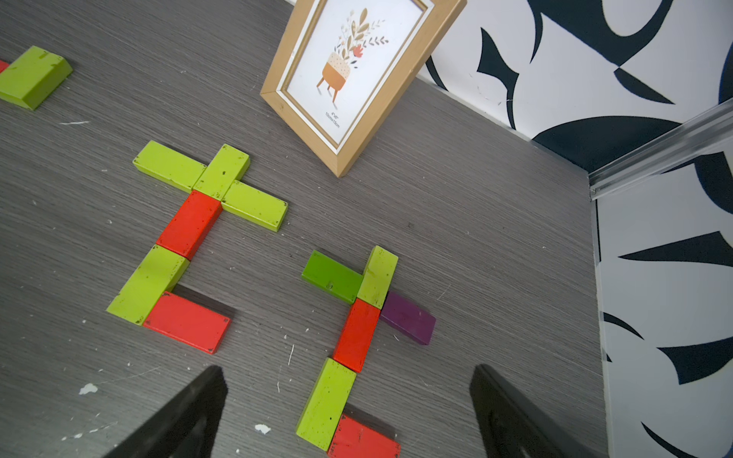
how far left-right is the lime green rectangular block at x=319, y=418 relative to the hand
3.0cm to the left, roughly.
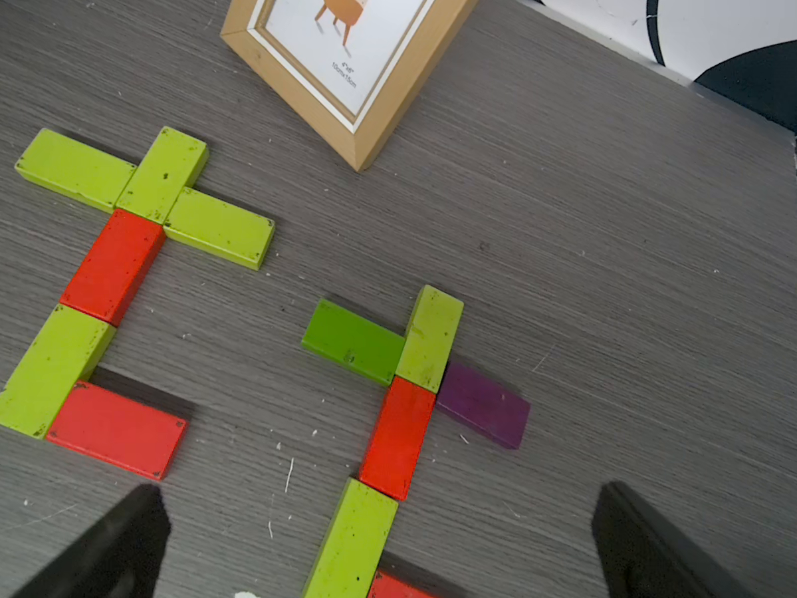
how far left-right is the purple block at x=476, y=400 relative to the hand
5.2cm to the right, roughly.
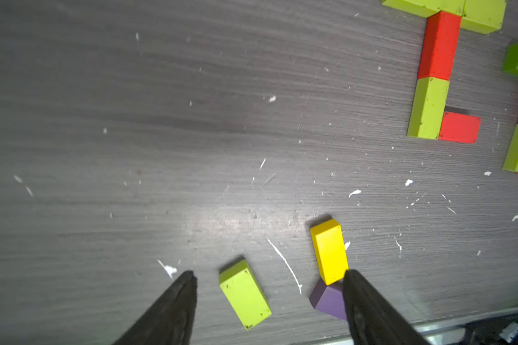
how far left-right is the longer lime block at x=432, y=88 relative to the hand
17.5cm to the right, roughly.
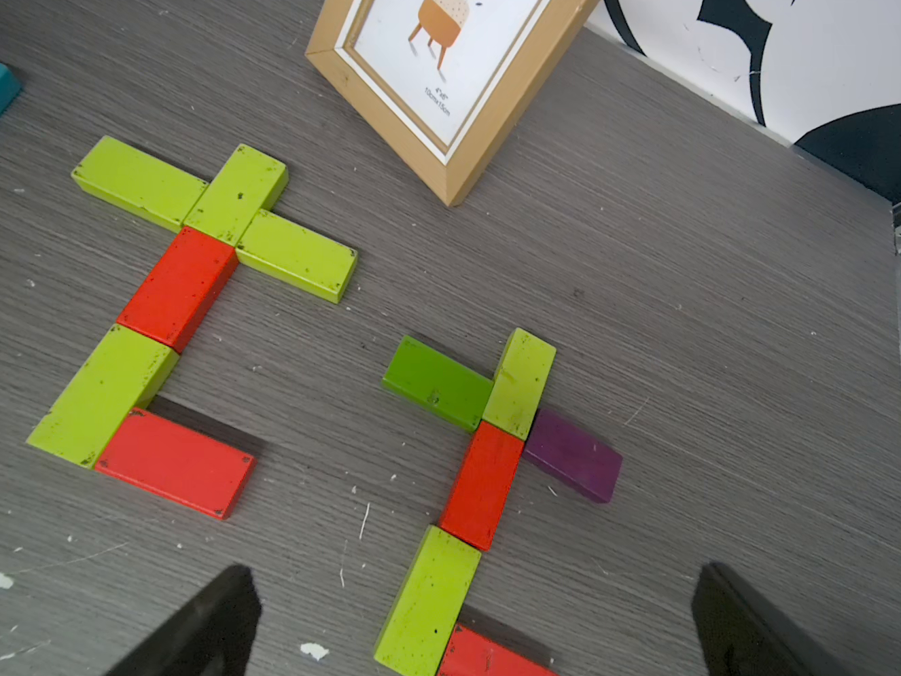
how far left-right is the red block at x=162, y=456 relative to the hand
15.3cm to the left, roughly.
